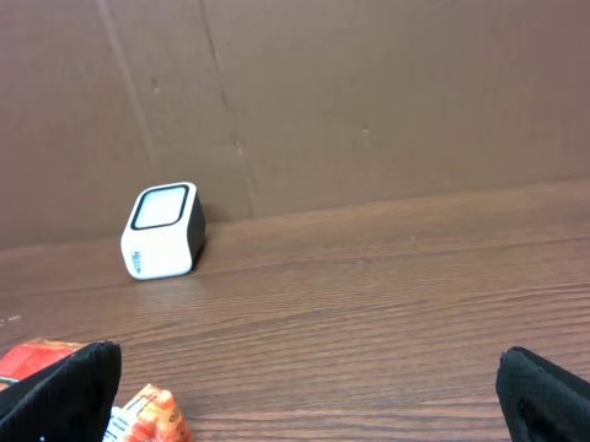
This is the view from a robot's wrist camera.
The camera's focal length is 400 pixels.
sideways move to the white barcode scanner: Left 0.187 m.
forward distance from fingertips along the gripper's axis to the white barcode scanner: 0.376 m.
